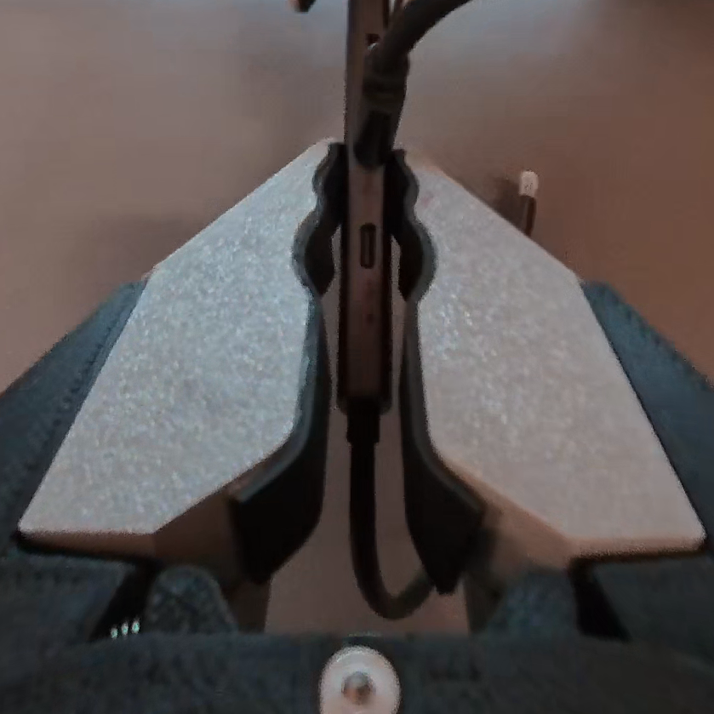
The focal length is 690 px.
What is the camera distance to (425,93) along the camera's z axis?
0.25 metres

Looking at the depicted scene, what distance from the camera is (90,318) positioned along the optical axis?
0.296 feet

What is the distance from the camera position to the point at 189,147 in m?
0.25

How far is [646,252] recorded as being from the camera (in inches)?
8.43

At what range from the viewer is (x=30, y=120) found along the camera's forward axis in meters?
0.26

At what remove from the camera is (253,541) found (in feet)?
0.25

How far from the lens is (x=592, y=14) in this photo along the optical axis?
10.10 inches

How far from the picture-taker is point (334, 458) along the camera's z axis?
20.0 centimetres
